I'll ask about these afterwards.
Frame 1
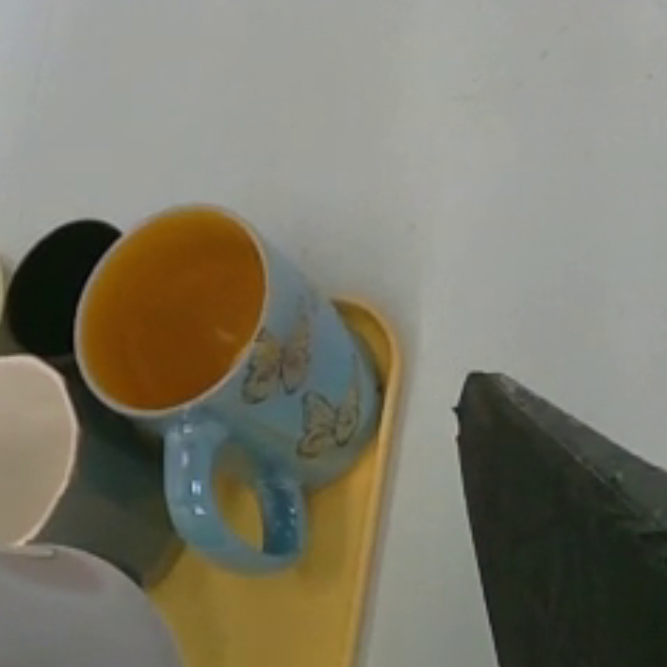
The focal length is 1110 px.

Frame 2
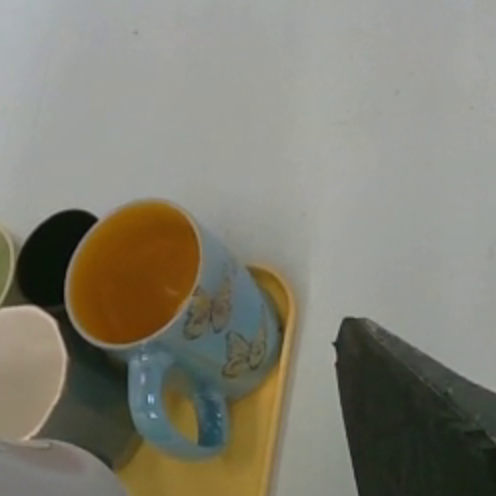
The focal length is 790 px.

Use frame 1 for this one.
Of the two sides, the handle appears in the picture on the left.
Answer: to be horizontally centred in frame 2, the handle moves right.
